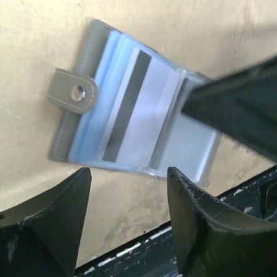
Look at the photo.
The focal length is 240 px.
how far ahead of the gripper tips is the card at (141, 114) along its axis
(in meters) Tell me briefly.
The gripper's remaining advance to be level with the card at (141, 114) is 0.054 meters.
